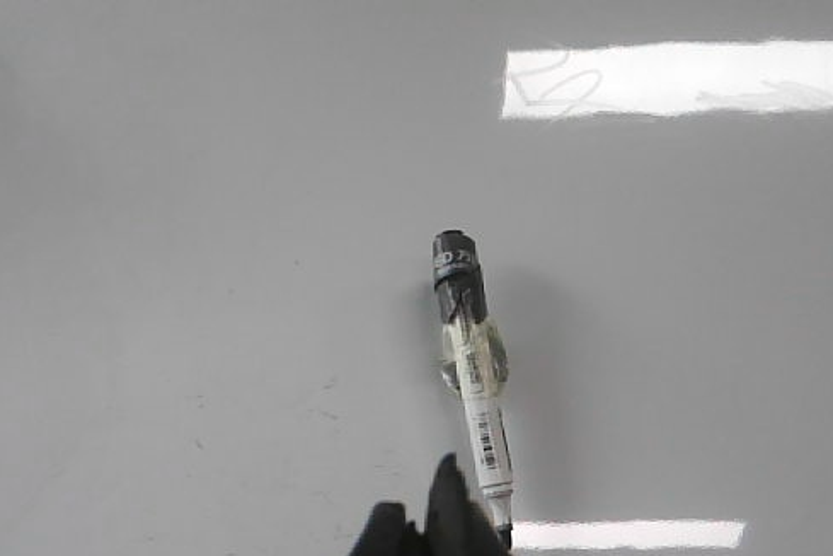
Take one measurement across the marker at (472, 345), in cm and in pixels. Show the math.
Actual size ≈ 11.3 cm
Edge pixels: (463, 234), (485, 501)
Size in pixels = √((485 - 463)² + (501 - 234)²) = 268 px
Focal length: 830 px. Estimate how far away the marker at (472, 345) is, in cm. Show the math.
Distance from the camera = focal length · actual size / size in pixels = 830 · 11.3 / 268 = 35.0 cm
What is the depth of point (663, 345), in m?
0.38
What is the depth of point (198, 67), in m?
0.41
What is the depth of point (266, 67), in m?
0.41
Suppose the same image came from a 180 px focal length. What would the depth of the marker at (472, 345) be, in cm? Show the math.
Distance from the camera = focal length · actual size / size in pixels = 180 · 11.3 / 268 = 7.6 cm
